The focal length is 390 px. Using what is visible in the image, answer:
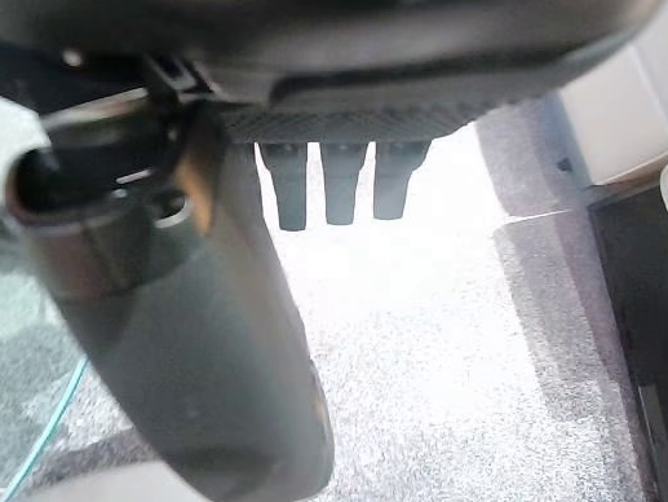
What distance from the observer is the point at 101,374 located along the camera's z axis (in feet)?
0.20

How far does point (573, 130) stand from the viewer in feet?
2.13

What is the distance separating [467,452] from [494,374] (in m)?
0.12

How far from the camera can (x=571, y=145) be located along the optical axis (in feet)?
2.18

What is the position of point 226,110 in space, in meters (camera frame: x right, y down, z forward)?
(-0.017, -0.022, 0.059)

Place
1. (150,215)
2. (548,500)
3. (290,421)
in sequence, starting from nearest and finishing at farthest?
(150,215) < (290,421) < (548,500)

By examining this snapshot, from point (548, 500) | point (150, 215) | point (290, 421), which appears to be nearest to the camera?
point (150, 215)

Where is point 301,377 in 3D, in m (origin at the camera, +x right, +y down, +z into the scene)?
(-0.007, 0.025, 0.078)

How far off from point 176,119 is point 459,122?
0.05 metres

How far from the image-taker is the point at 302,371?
0.257 ft

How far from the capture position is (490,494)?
568 mm

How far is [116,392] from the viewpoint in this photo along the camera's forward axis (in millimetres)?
64

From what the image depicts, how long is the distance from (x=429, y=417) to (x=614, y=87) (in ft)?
1.75

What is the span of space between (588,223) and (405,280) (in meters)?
0.36

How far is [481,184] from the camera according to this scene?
694mm

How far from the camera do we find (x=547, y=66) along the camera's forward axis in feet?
0.17

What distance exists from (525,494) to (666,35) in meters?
0.63

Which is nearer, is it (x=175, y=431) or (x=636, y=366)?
(x=175, y=431)

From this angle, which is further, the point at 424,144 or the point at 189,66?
the point at 424,144

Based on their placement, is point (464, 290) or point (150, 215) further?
point (464, 290)

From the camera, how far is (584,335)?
0.66 m

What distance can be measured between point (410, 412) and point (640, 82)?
540 millimetres

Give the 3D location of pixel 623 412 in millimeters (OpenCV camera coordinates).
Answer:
(451, 252, 644)
